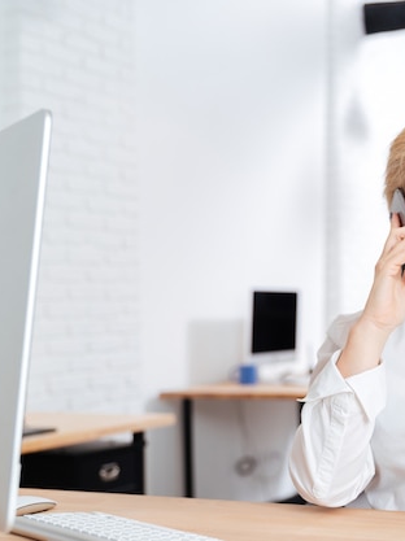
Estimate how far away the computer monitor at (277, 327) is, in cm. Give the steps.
Opposite edges: (273, 290), (273, 353)
Actual span ≈ 34.2 cm
Apparent span = 353 - 290 = 63 px
Focal length ≈ 950 px
Depth = focal length * actual span / apparent span = 950 * 34.2 / 63 = 515.7 cm
